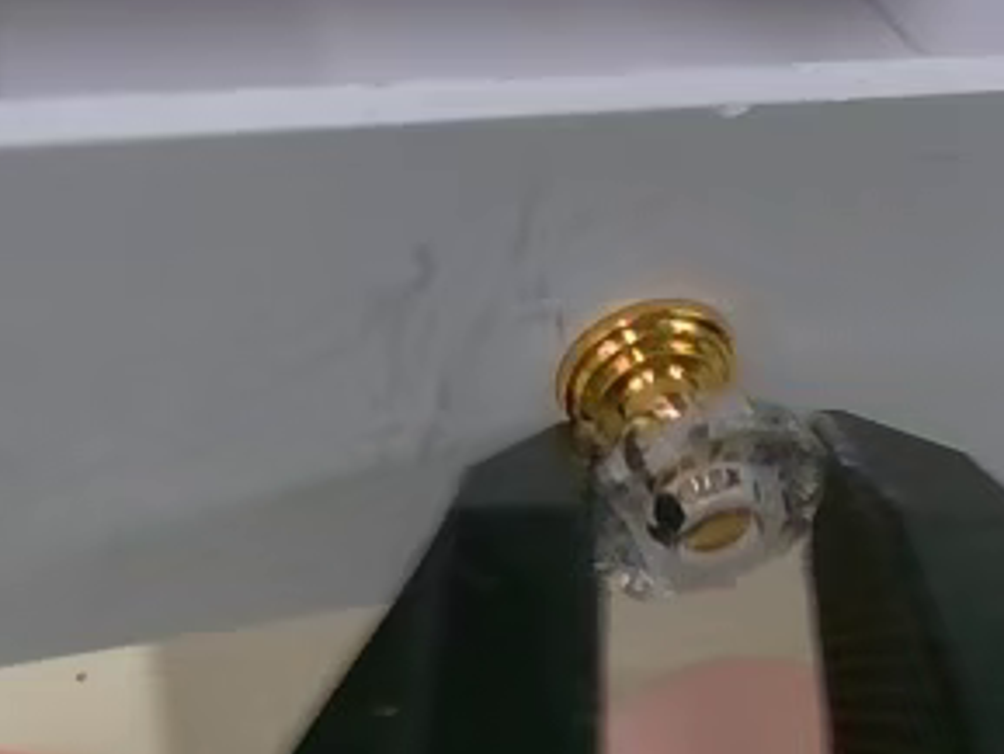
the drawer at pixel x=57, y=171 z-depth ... 7.8 cm
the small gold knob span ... 1.3 cm
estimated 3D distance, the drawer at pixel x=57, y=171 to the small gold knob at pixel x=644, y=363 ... 4.1 cm
